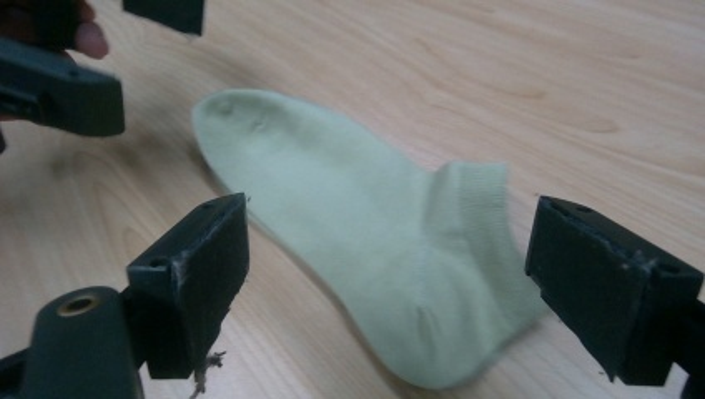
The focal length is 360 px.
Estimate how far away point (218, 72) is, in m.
0.27
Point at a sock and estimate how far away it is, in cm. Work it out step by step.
Location: (358, 206)
Opposite edges: (296, 99), (510, 340)
Size in the image = √((510 − 296)² + (340 − 99)²) = 322 px
Actual size ≈ 16.1 cm
Depth = focal length × actual size / size in the image = 360 × 16.1 / 322 = 18.0 cm
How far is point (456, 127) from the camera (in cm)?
21.0
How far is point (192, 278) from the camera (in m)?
0.07
